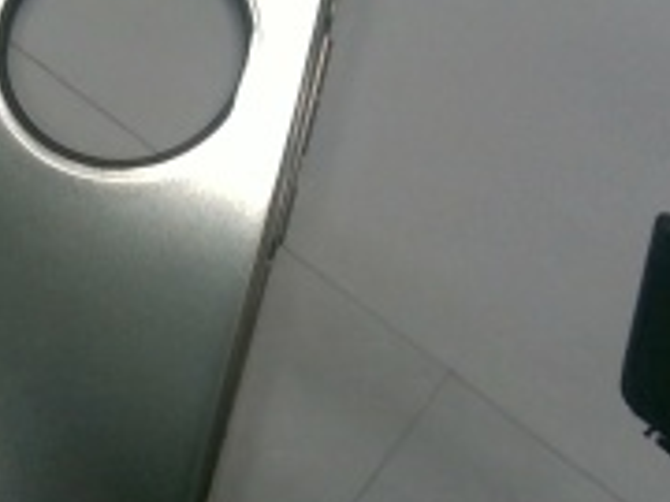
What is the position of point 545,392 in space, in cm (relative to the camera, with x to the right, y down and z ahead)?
(3.7, 2.5, 16.0)

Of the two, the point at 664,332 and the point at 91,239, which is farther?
the point at 91,239

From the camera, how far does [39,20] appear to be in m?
0.159

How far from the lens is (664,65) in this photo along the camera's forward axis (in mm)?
173

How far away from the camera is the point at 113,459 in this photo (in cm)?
14.8

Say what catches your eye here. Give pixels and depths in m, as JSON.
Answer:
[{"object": "case", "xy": [80, 314], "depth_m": 0.151}]

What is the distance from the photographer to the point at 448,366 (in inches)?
6.24

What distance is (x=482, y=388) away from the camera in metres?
0.159

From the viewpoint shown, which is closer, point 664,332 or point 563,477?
point 664,332

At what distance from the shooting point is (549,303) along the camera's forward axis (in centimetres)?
16.3

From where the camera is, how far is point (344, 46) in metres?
0.166

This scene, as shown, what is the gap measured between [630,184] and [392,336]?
0.054 meters

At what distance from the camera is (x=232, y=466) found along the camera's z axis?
0.151m

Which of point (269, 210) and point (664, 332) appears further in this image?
point (269, 210)

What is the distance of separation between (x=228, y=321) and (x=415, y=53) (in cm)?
6.5

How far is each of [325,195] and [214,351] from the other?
0.037 metres

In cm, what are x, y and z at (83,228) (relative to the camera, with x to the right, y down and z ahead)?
(-4.9, -0.4, 15.3)

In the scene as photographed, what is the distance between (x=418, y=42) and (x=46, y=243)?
0.085 meters
